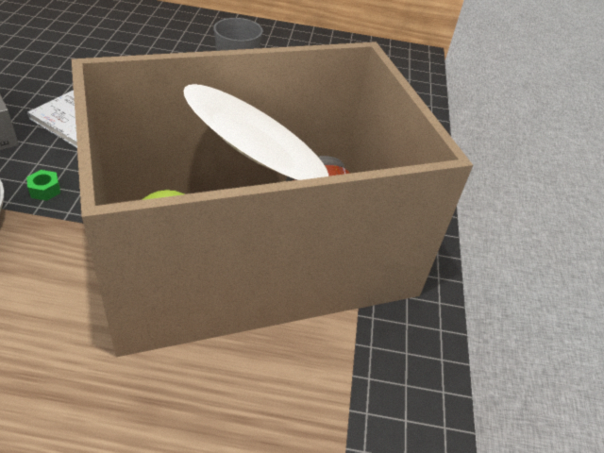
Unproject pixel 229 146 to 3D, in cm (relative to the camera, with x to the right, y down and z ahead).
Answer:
(-10.0, -11.1, 78.2)

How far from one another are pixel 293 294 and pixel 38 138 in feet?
1.679

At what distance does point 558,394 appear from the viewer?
153.4 centimetres

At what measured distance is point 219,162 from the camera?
79.7cm

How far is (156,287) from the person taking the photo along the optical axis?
1.847 feet

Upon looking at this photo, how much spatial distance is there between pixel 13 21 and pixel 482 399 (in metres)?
1.422

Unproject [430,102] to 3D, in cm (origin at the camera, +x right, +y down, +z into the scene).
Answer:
(24.6, -23.7, 107.1)

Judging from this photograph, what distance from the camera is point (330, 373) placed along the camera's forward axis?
640 millimetres

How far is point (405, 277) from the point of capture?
69.1cm

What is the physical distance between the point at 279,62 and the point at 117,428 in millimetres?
464

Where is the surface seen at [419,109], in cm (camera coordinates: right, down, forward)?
(13.4, -13.4, 64.3)

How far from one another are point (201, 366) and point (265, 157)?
0.244 meters

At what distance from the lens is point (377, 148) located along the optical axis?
766mm

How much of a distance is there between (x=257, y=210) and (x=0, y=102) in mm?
523

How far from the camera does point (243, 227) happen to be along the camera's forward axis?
540mm

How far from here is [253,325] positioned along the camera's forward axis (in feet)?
2.177

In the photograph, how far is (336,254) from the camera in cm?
61.5

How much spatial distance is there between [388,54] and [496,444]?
0.992 m
